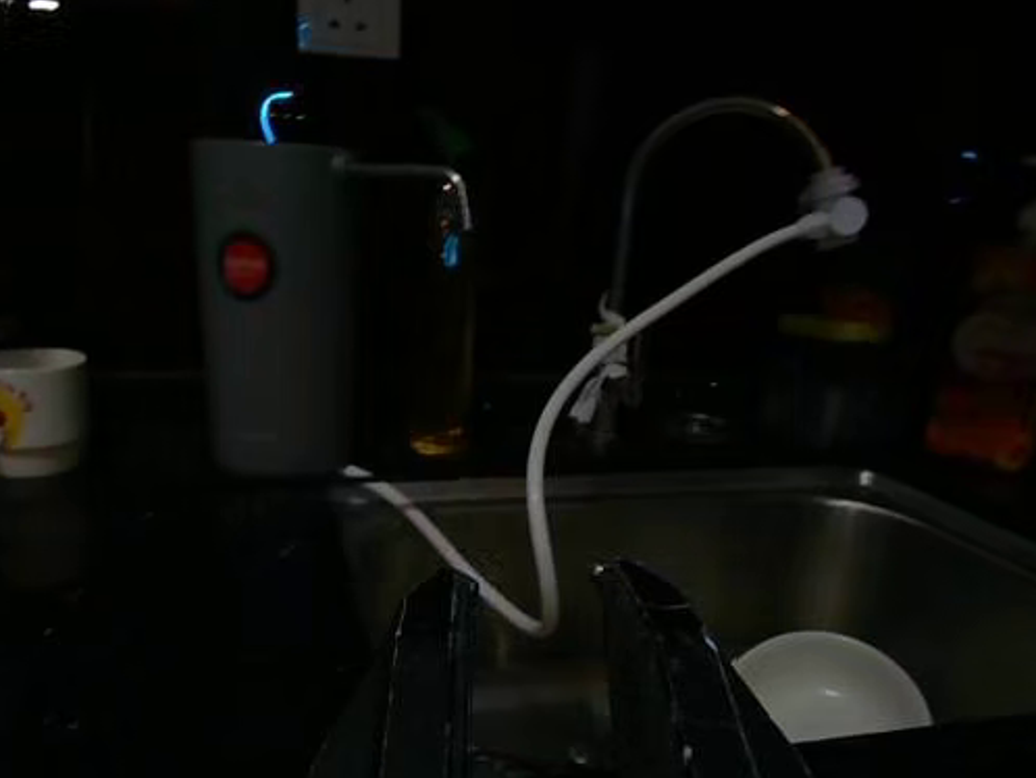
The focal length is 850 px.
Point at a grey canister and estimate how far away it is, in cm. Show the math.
Location: (269, 202)
Edges: (201, 310), (351, 301)
Apparent size = sqrt((351 - 201)^2 + (310 - 301)^2) = 150 px
Actual size ≈ 10.8 cm
Depth = focal length * actual size / apparent size = 850 * 10.8 / 150 = 61.2 cm
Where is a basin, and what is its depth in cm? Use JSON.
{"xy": [999, 623], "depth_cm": 64.8}
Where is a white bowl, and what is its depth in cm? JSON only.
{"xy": [824, 685], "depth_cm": 69.0}
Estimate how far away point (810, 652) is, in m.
0.714
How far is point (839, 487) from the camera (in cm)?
79.0
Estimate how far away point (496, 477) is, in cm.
71.3
